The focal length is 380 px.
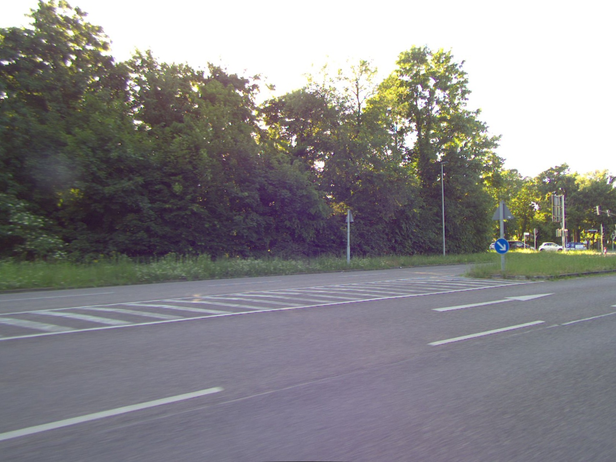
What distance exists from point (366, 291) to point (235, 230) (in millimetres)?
14598

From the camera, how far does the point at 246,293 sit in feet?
32.6

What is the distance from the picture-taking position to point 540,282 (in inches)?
481

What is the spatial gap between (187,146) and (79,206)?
22.9ft

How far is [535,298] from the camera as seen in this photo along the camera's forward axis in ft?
30.0

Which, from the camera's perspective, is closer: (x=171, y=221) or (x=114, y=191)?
(x=114, y=191)

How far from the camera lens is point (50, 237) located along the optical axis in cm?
1971

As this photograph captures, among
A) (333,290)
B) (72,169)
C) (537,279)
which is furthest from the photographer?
(72,169)

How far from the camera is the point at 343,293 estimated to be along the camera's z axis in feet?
32.4

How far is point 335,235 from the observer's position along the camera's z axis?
28090 millimetres

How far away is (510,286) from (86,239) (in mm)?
20493

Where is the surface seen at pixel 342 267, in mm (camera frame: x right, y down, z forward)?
(1997, 2028, 22050)

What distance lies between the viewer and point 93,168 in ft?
64.1

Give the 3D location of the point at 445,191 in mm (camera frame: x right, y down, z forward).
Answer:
(14247, -3951, 39300)

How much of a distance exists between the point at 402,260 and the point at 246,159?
1185 centimetres

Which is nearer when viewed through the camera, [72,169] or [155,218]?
[72,169]

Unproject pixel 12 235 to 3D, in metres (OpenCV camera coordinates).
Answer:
(-16.06, 0.24, 20.59)

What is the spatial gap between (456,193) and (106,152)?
123ft

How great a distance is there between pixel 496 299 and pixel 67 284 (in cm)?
1424

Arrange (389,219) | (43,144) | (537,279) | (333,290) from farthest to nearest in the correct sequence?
(389,219) → (43,144) → (537,279) → (333,290)

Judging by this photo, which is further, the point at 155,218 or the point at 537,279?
the point at 155,218

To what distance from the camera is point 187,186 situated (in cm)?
2171

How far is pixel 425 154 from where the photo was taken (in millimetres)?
38762
